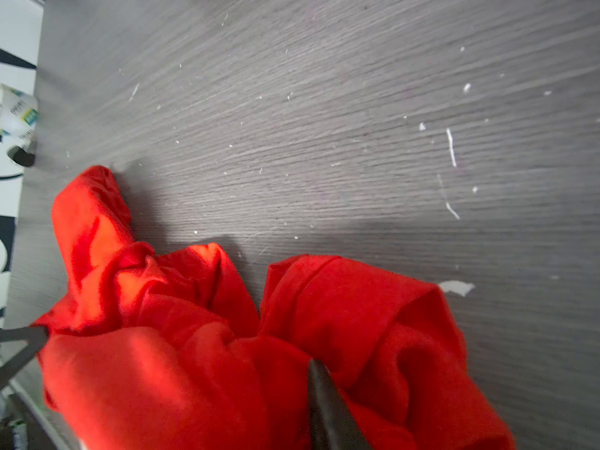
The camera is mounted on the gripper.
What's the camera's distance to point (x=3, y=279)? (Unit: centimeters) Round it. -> Approx. 49 cm
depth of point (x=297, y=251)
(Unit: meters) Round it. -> Approx. 0.15 m
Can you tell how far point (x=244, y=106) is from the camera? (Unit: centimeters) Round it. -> Approx. 18 cm
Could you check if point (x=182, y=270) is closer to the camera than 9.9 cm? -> No
